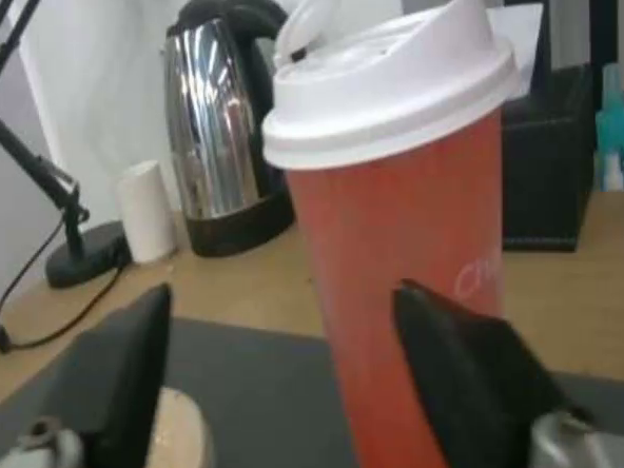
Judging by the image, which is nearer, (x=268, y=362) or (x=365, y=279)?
(x=365, y=279)

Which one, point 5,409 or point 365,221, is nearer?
point 365,221

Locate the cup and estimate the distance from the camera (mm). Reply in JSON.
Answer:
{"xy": [411, 260], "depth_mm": 172}

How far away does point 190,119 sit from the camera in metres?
0.629

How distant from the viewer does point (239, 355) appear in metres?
0.454

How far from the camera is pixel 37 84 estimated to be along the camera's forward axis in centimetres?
106.3

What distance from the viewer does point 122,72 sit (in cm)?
90.0

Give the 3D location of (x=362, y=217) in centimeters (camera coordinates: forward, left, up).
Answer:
(16.8, -1.5, 0.4)

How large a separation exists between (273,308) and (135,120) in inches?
21.50

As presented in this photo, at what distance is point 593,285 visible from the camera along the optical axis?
42.1cm

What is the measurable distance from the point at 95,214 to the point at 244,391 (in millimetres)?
835

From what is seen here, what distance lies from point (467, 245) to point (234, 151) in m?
0.490

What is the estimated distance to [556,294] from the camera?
422 millimetres

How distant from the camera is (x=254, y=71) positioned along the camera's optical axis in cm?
64.0

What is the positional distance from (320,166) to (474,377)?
77 mm

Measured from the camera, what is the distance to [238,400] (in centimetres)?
40.2

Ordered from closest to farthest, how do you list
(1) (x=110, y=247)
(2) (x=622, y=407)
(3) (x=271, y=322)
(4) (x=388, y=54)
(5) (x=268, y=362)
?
(4) (x=388, y=54) → (2) (x=622, y=407) → (5) (x=268, y=362) → (3) (x=271, y=322) → (1) (x=110, y=247)

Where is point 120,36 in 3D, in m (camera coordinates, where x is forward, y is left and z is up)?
(0.871, 0.336, 0.260)
